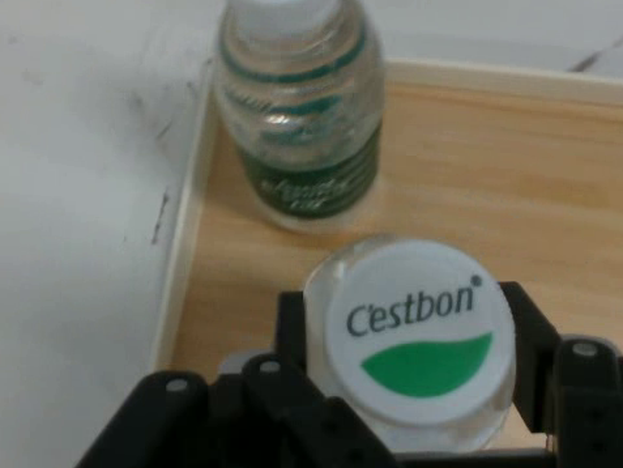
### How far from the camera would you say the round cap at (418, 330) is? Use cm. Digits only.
16.9

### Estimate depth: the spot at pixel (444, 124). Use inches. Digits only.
15.7

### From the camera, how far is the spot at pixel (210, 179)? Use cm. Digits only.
40.0

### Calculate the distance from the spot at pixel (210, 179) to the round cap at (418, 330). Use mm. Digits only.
247

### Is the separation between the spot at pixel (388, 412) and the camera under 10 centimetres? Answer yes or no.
no

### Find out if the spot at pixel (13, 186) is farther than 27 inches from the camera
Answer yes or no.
no

